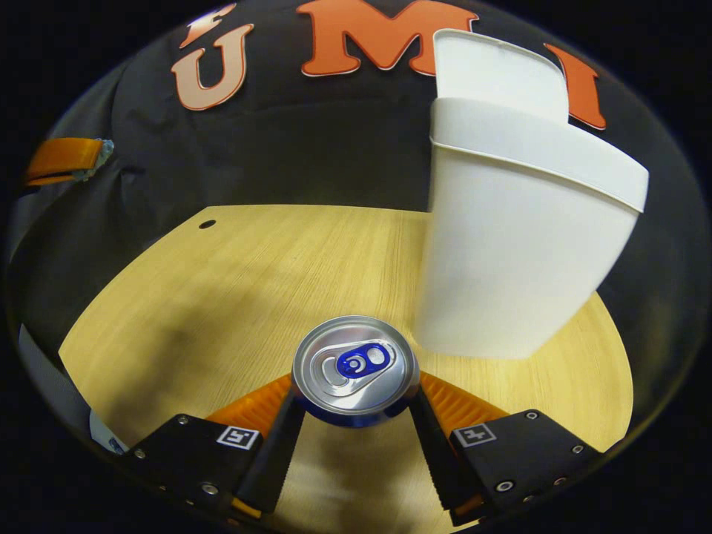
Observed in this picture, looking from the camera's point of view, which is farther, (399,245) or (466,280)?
(399,245)

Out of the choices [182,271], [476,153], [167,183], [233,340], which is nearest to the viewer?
[476,153]

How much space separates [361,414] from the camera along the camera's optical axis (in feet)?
0.296

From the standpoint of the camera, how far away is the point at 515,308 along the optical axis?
183mm

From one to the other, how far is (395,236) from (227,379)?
1.347ft

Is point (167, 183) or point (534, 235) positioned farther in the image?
point (167, 183)

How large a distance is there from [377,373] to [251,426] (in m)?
0.066

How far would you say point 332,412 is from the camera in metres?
0.091

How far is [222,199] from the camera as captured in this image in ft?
2.200

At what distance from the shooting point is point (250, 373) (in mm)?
233

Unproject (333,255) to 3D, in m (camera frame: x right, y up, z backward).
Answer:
(-0.040, 0.023, -0.427)

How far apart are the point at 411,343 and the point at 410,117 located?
457 millimetres

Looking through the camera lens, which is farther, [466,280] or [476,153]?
[466,280]

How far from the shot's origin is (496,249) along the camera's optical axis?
0.154 meters

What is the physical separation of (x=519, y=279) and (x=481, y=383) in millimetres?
147

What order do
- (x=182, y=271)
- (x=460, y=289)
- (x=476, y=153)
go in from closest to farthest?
(x=476, y=153), (x=460, y=289), (x=182, y=271)

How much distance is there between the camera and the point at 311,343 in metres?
0.113

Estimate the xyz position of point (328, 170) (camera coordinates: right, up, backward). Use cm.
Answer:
(-6.4, 26.4, -53.5)

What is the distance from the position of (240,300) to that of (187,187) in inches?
22.50

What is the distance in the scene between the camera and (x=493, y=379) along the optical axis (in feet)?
0.709

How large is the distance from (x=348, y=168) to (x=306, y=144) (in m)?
0.118

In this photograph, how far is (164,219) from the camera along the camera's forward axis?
0.612 m

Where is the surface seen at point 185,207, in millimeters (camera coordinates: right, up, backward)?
(-573, 235, -637)
